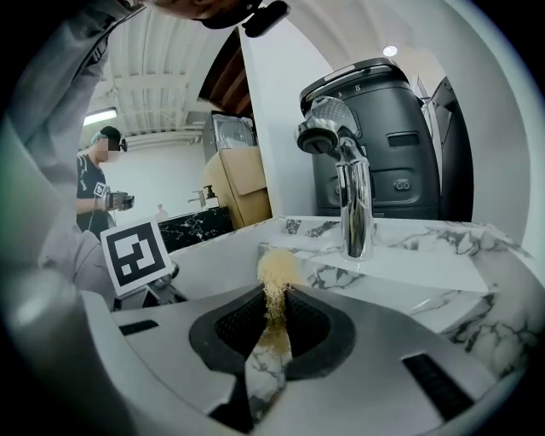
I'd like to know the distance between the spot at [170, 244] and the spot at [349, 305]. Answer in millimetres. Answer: Approximately 724 millimetres.
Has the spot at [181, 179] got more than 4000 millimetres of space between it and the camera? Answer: no
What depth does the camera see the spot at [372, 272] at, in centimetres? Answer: Close to 12.9 centimetres.
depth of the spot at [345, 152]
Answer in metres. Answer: Approximately 0.137 metres.
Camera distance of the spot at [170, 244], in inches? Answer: Maybe 20.5 inches.
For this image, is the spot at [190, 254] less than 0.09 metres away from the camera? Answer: no
